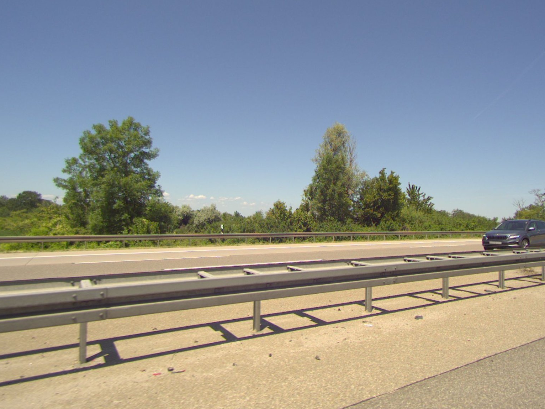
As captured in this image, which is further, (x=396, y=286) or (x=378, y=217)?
(x=378, y=217)

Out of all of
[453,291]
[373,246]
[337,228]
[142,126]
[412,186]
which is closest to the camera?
[453,291]

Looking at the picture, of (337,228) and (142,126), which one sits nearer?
(142,126)

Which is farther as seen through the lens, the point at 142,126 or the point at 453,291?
the point at 142,126

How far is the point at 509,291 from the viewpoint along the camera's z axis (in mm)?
6974

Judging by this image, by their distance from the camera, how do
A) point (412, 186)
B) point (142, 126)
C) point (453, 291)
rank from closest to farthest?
point (453, 291) → point (142, 126) → point (412, 186)

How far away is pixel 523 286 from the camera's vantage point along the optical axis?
7.44 metres

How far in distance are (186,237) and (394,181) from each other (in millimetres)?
21609

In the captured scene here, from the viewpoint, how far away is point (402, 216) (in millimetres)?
41304

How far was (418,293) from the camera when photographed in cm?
667

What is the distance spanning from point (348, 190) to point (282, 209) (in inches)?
357

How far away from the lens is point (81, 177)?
85.6ft

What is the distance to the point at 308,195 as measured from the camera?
1512 inches

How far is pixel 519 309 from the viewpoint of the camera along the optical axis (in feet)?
18.4

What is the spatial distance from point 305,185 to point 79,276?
33.0 m

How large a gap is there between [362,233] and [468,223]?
19112 millimetres

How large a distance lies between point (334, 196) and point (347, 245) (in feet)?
39.8

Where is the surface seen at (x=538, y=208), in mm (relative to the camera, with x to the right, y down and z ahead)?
(45446, 668, 59602)

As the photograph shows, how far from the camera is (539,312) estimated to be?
540 centimetres

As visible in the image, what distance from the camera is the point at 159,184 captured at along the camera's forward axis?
29131 millimetres

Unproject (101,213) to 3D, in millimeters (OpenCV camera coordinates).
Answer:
(-12382, 642, 25455)

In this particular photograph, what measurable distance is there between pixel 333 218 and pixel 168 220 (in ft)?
48.7

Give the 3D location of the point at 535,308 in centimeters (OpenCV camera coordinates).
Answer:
(424, 161, 559)
